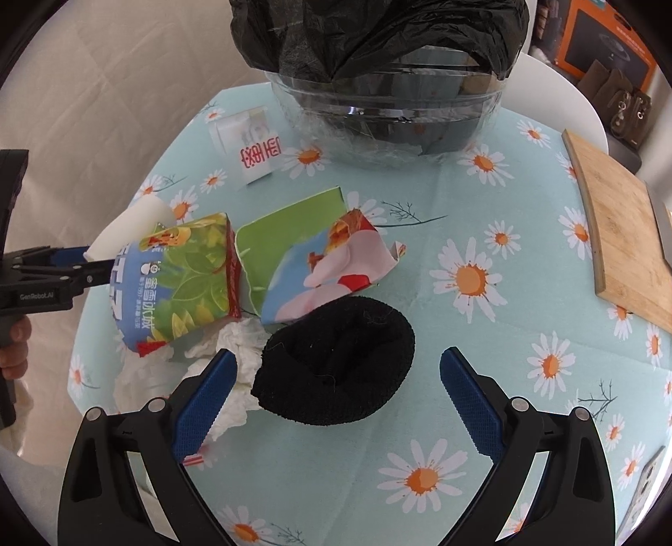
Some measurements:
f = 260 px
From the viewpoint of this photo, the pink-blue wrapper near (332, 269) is 14.7 centimetres away.
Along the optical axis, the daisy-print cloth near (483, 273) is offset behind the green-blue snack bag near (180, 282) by 3.5 centimetres.
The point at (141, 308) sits 12.2 centimetres from the camera.
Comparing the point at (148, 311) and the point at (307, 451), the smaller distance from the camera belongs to the point at (148, 311).
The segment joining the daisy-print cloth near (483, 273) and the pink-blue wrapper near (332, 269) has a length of 12.3 centimetres.
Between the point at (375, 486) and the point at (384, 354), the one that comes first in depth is the point at (384, 354).
